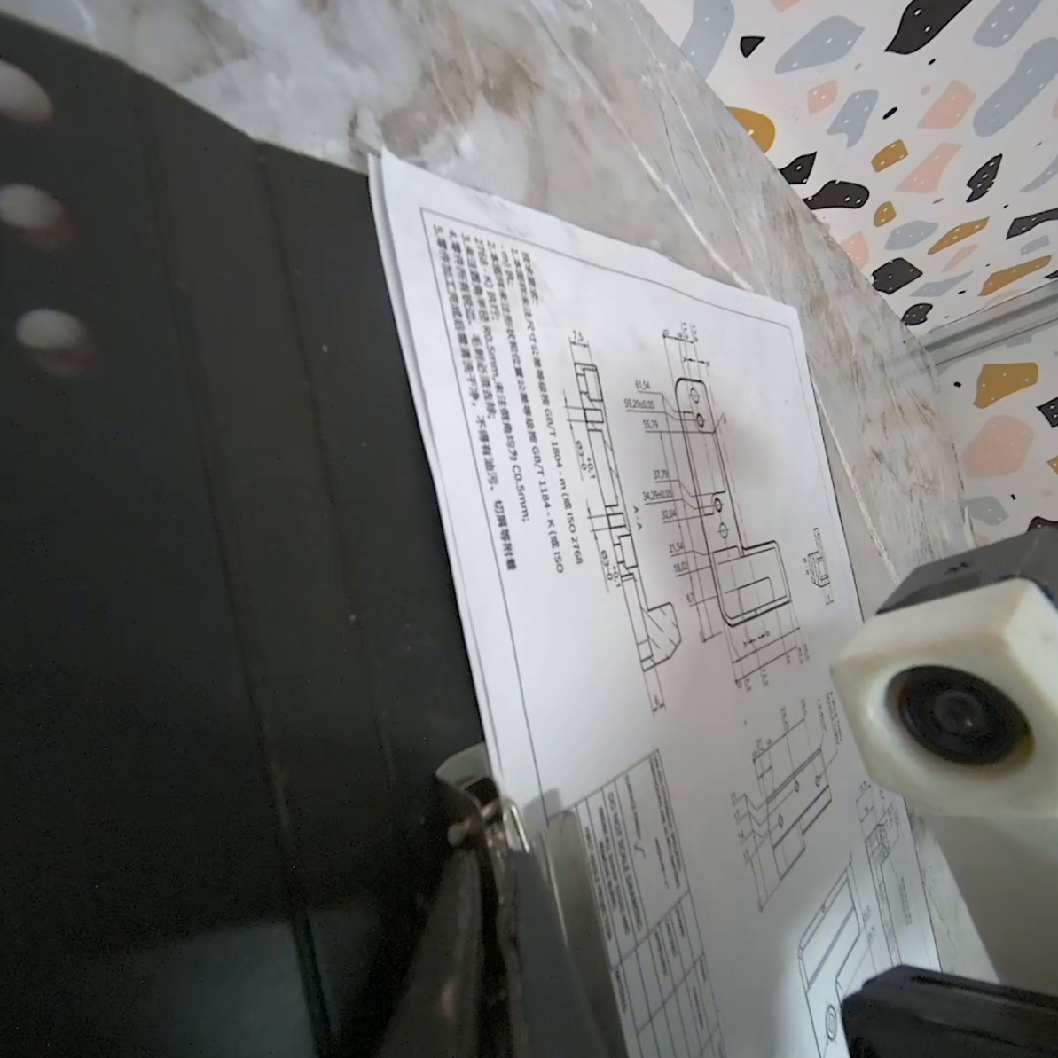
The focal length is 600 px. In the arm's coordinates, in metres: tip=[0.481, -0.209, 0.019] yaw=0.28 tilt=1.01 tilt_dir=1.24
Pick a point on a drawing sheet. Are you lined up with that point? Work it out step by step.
Drawing sheet: pixel (607, 380)
Spot straight below the gripper: (470, 892)
Gap right in the image ≈ 0.046 m
Gap up in the image ≈ 0.109 m
Image right, in the arm's axes = (cos(yaw), sin(yaw)) = (cos(0.28), sin(0.28)) = (0.961, 0.276)
Image up, in the arm's axes = (-sin(yaw), cos(yaw)) = (-0.276, 0.961)
Move = gap right × image right + gap up × image up = 0.046 × (0.961, 0.276) + 0.109 × (-0.276, 0.961) = (0.014, 0.117) m
New position = tip + move = (0.481, -0.209) + (0.014, 0.117) = (0.495, -0.092) m
Distance to move = √(0.014² + 0.117²) = 0.118 m
Lined up (within 0.02 m)? 0.118 ≥ 0.02, so no
